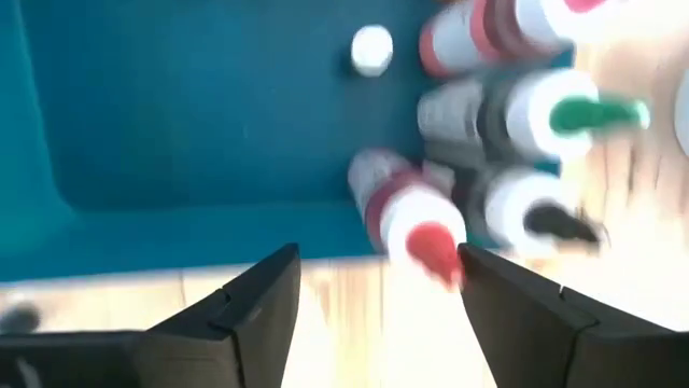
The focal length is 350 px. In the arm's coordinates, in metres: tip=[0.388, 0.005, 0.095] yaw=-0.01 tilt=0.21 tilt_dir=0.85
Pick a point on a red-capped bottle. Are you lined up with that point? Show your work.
Red-capped bottle: pixel (415, 225)
Where the gripper would land: (360, 224)
Gap right in the picture ~ 0.015 m
Gap up in the picture ~ 0.006 m
Picture right, in the arm's axes = (cos(yaw), sin(yaw)) = (cos(-0.01), sin(-0.01)) = (1.000, -0.010)
Picture up, in the arm's axes = (-sin(yaw), cos(yaw)) = (0.010, 1.000)
Move = gap right * picture right + gap up * picture up = 0.015 * (1.000, -0.010) + 0.006 * (0.010, 1.000) = (0.015, 0.006) m
Goal = tip + move = (0.388, 0.005) + (0.015, 0.006) = (0.403, 0.011) m
Distance to move = sqrt(0.015**2 + 0.006**2) = 0.016 m
Lined up (within 0.02 m)? 0.016 < 0.02, so yes
